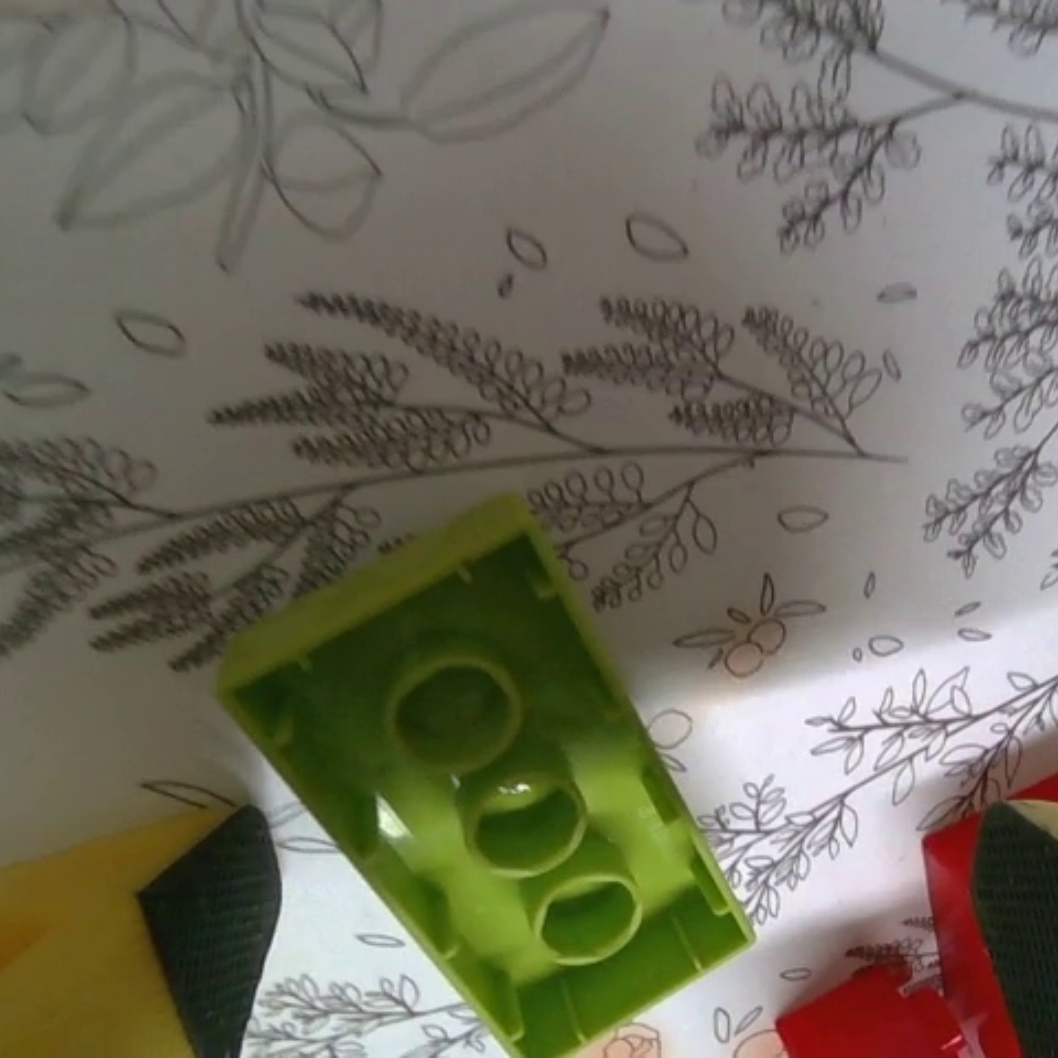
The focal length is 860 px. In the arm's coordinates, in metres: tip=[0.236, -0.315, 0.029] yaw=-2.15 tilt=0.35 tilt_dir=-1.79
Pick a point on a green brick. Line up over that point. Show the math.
Green brick: at (439, 704)
Where the gripper would land: (605, 811)
Offset right in the picture ≈ -0.018 m
Offset up in the picture ≈ 0.019 m
Picture right, in the arm's axes = (cos(yaw), sin(yaw)) = (cos(-2.15), sin(-2.15)) = (-0.547, -0.837)
Picture up, in the arm's axes = (-sin(yaw), cos(yaw)) = (0.837, -0.547)
Move = offset right · picture right + offset up · picture up = -0.018 · (-0.547, -0.837) + 0.019 · (0.837, -0.547) = (0.026, 0.005) m
Goal = tip + move = (0.236, -0.315) + (0.026, 0.005) = (0.262, -0.310) m
Distance to move = √(0.026² + 0.005²) = 0.026 m
Lined up to begin with (within 0.02 m)? 0.026 ≥ 0.02, so no
